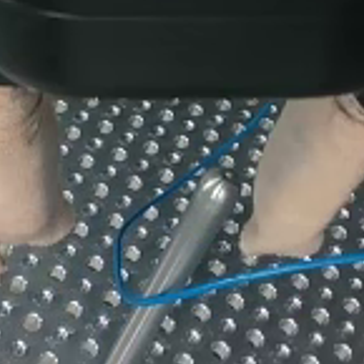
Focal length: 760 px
From the camera's point of view, which is nearer: the thin metal post @ (x=172, y=269) or the point at (x=16, y=345)?
=> The thin metal post @ (x=172, y=269)
From the camera, how far is the point at (x=99, y=217)?
=> 386 mm
The point at (x=194, y=245) and the point at (x=211, y=272): which one is nearer to the camera?
=> The point at (x=194, y=245)
Depth estimate for the point at (x=325, y=282), please.
=> 404 mm
